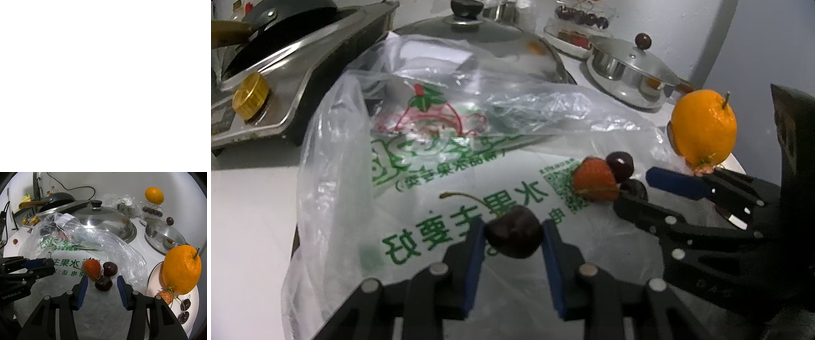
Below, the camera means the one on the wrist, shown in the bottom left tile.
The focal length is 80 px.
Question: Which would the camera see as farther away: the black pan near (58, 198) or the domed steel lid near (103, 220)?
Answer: The black pan

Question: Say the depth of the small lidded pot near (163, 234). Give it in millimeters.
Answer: 158 millimeters

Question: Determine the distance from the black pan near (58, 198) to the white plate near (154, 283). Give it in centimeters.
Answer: 59.9 centimeters

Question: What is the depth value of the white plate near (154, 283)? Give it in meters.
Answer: 0.125 meters

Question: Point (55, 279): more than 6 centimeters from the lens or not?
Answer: Yes

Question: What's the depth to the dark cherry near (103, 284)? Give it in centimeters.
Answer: 11.8 centimeters

